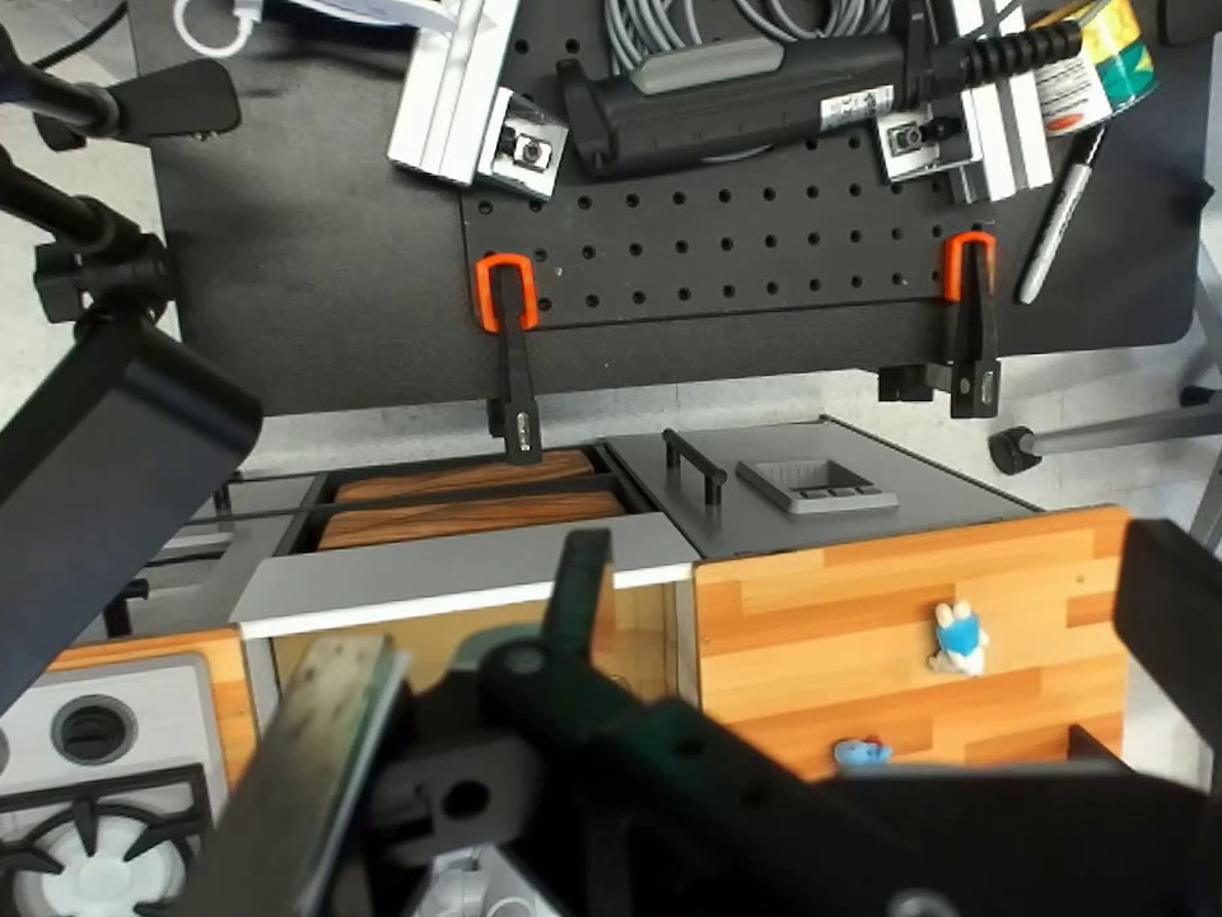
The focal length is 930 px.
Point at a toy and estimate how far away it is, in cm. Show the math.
Position in the image: (964, 641)
Edges: (956, 672), (965, 601)
Span in pixels = sqrt((965 - 956)**2 + (672 - 601)**2) = 72 px
Physical span ~ 6.2 cm
Distance = focal length * physical span / span in pixels = 930 * 6.2 / 72 = 80.1 cm
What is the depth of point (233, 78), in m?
0.456
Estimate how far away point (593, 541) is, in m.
0.149
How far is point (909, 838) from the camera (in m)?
0.084
